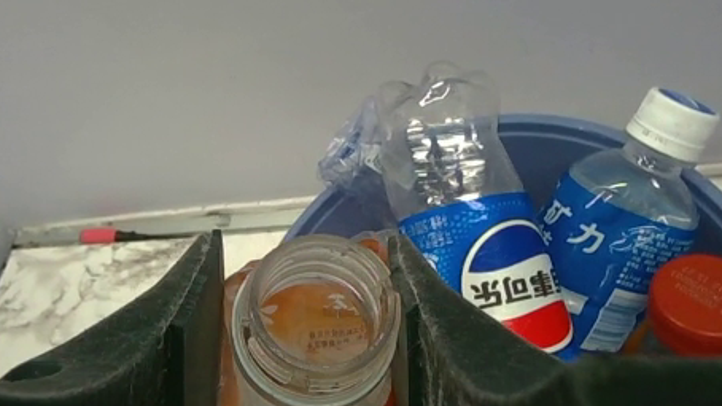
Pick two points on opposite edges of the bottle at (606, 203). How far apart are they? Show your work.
Physical size ~ 5.6 cm
Edge pixels: (564, 175), (680, 254)
Apparent size = sqrt((680 - 564)**2 + (254 - 175)**2) = 140 px
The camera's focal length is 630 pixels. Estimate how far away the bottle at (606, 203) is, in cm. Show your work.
Depth = focal length * physical size / apparent size = 630 * 5.6 / 140 = 25.2 cm
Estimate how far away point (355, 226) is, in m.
0.351
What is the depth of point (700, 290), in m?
0.237
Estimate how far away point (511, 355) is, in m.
0.078
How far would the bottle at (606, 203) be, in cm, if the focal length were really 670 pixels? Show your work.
Depth = focal length * physical size / apparent size = 670 * 5.6 / 140 = 26.8 cm
